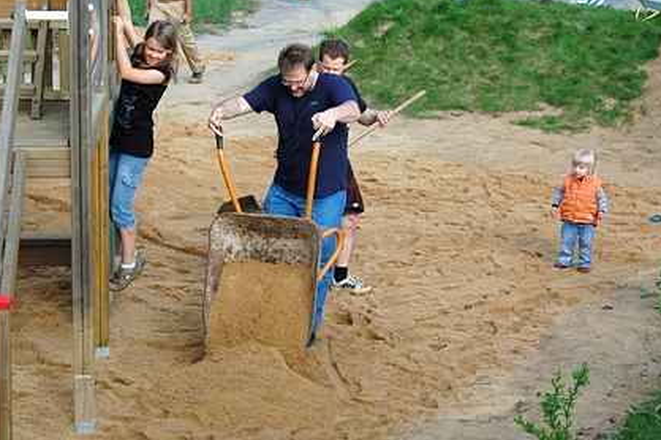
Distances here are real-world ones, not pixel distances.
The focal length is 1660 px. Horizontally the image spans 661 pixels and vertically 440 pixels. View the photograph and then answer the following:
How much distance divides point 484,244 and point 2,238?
545 cm

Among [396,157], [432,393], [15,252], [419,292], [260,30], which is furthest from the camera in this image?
[260,30]

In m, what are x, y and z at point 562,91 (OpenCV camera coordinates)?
(2.41, -1.34, 17.21)

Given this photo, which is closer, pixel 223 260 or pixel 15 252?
pixel 15 252

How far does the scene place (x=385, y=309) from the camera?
35.3 feet

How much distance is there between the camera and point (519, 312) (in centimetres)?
1071

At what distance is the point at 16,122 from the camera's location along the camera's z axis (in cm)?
876

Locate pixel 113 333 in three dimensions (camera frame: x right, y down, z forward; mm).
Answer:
(-1336, 694, 10169)

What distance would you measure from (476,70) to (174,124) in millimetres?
3496

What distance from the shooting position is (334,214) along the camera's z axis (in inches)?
381

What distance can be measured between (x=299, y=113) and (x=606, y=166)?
6.35 metres

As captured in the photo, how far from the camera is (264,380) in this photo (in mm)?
9011

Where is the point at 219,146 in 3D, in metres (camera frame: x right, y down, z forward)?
(-0.64, -0.42, 9.52)

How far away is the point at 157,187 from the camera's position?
13.9 meters

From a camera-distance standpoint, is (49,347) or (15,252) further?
(49,347)

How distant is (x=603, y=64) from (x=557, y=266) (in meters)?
6.21

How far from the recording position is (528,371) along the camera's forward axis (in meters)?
9.58

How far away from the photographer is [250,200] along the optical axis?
10330 millimetres

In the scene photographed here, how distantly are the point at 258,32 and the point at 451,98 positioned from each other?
6089 mm

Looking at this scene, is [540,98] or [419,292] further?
[540,98]

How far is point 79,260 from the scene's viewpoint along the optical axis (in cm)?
864

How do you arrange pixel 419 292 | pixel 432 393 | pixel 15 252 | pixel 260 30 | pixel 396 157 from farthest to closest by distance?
pixel 260 30
pixel 396 157
pixel 419 292
pixel 432 393
pixel 15 252

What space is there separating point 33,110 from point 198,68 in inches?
353
